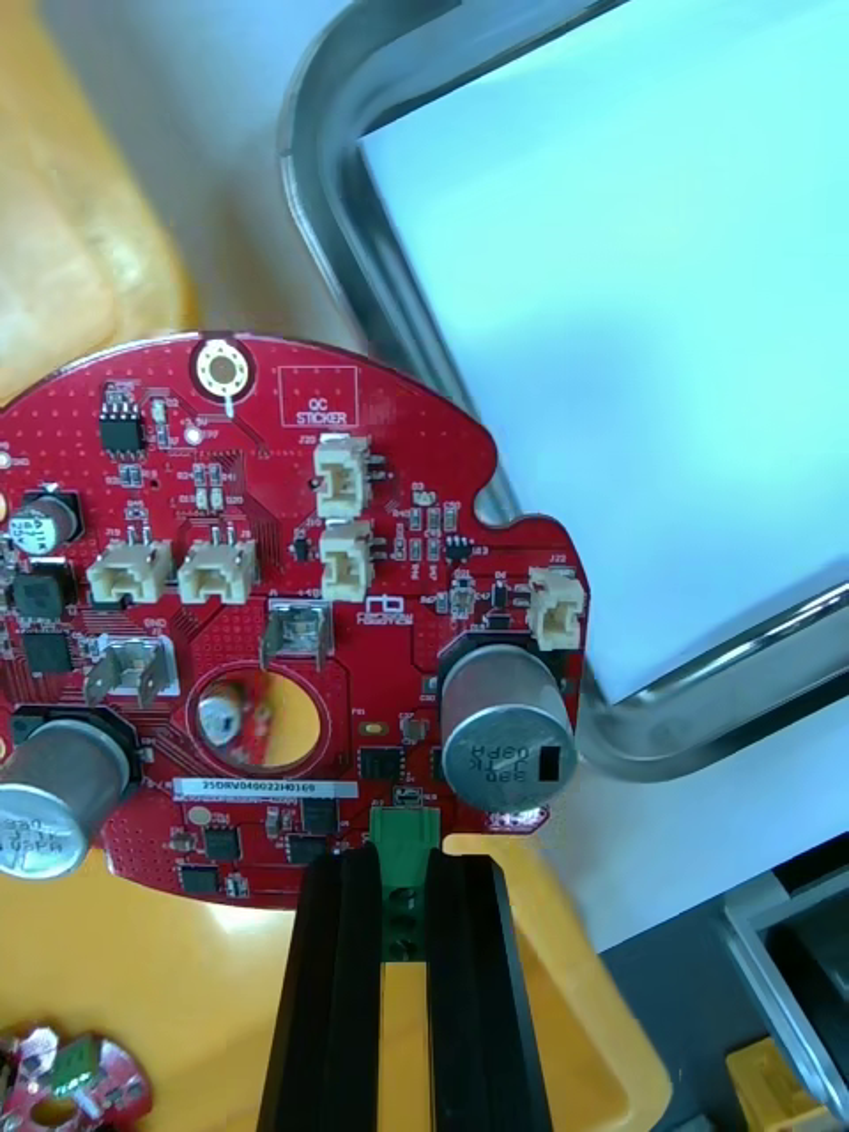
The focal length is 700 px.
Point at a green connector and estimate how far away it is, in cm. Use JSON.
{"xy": [71, 1067], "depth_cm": 28.2}
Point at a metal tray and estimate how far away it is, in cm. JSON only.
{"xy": [375, 64], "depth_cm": 17.5}
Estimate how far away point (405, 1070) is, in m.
0.297
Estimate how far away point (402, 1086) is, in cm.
29.3
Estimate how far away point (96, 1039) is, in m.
0.288
